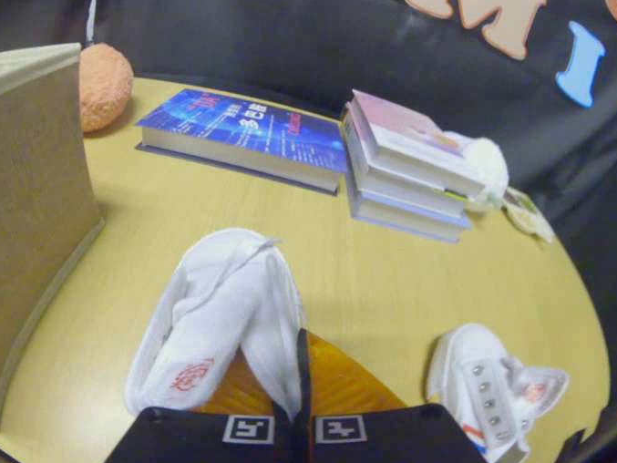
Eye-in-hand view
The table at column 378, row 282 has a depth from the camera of 26.5 cm.
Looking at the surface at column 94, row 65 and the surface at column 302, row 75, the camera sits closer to the surface at column 94, row 65.
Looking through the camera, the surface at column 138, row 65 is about 53.8 cm away.
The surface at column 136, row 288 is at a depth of 18.7 cm.
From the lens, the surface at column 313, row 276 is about 24.9 cm away.
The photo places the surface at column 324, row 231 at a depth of 30.1 cm.
